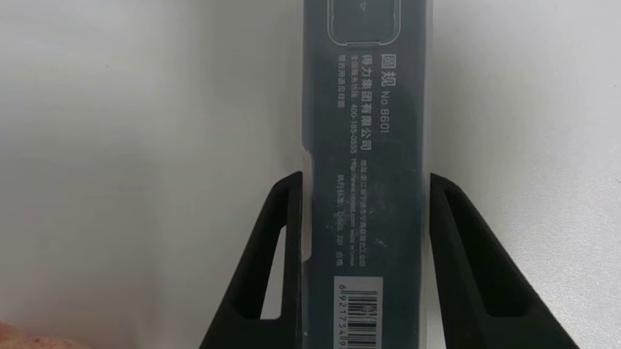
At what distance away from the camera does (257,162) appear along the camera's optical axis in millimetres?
139

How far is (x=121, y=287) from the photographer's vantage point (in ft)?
0.470

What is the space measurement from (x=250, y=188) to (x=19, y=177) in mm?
77

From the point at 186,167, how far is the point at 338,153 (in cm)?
5.2

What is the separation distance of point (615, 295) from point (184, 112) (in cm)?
14.7

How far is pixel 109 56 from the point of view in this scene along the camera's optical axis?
0.143 metres

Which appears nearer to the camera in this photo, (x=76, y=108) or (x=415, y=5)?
(x=415, y=5)

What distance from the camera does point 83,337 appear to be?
144 mm

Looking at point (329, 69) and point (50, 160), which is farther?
point (50, 160)

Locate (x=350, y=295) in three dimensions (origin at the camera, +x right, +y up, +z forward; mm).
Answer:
(11, -34, 121)

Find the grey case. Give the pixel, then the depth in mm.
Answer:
[363, 154], 121 mm

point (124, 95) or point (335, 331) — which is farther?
point (124, 95)

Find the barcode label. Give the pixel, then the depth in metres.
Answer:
(357, 334), 0.121 metres

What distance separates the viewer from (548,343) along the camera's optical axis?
69 millimetres

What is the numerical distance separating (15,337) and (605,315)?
0.597ft

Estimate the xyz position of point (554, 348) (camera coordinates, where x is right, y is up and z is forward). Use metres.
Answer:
(0.039, -0.028, 0.068)

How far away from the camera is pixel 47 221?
14.5 centimetres

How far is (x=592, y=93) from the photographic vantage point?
5.18 inches

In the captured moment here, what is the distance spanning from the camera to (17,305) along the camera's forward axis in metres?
0.146
